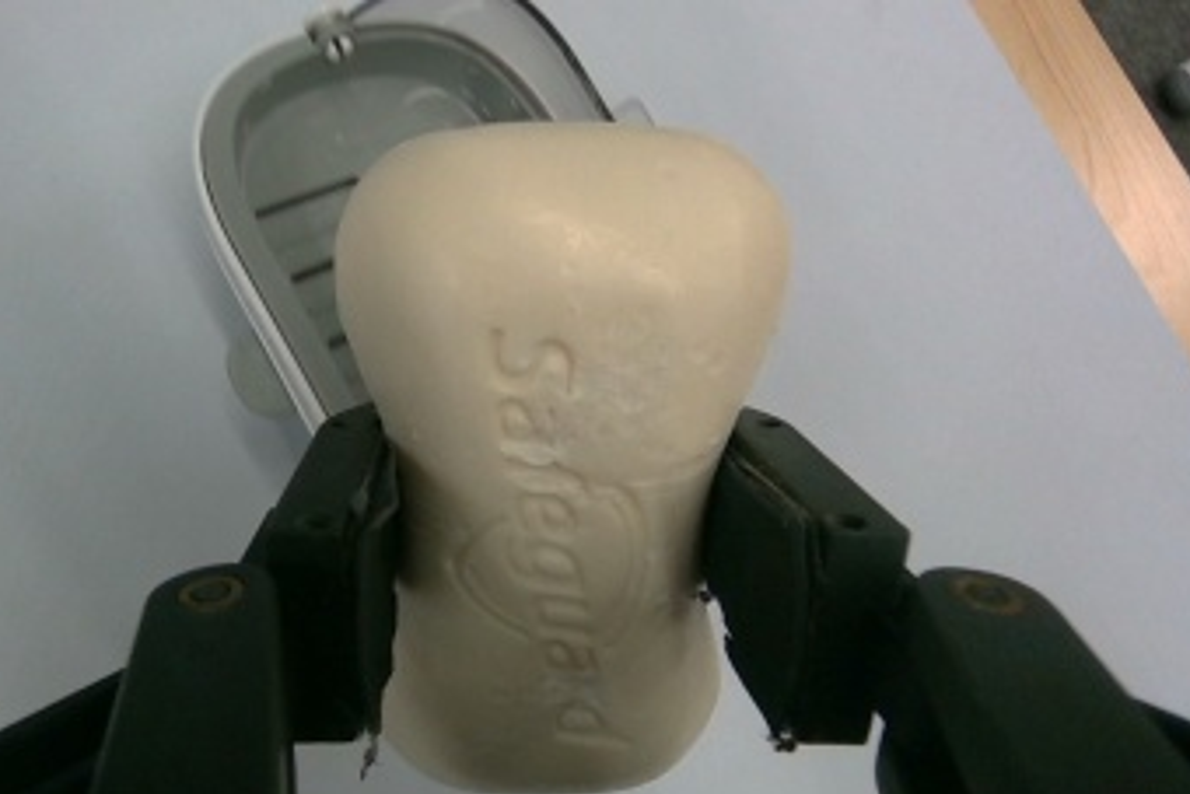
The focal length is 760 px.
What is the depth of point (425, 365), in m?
0.081
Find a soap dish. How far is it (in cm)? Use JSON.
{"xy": [400, 68], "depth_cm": 18.0}
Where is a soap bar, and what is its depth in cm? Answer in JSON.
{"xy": [561, 253], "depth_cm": 7.5}
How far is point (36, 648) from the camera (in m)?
0.186
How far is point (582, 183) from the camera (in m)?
0.078
